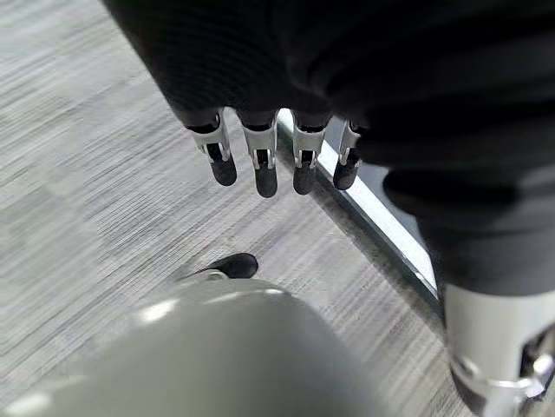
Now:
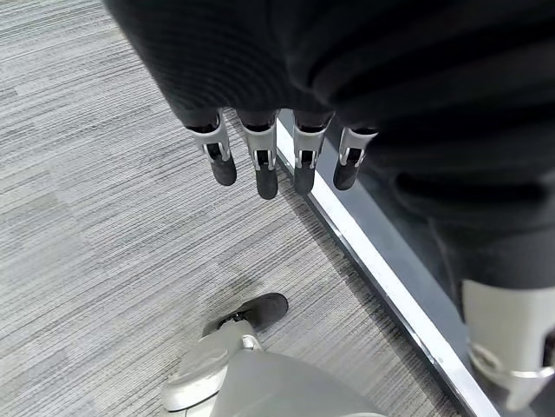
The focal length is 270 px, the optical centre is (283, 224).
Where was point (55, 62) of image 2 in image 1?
[12, 42]
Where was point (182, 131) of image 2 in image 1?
[167, 106]
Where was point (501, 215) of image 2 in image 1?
on the gripper
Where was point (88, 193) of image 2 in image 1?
[81, 182]
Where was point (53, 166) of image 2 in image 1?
[36, 158]
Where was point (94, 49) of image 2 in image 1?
[52, 21]
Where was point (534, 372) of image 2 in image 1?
on the gripper
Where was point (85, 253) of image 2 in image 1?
[93, 244]
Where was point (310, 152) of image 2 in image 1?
on the gripper
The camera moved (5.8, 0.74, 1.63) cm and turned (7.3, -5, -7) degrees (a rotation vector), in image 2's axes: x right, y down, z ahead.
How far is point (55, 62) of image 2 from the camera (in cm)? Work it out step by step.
Match in image 1: (12, 42)
Lens distortion: too large to triangulate
Depth ≈ 59.4 cm
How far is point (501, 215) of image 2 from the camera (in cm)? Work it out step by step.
Match in image 1: it moves with the camera, so can't triangulate
Depth ≈ 5.8 cm
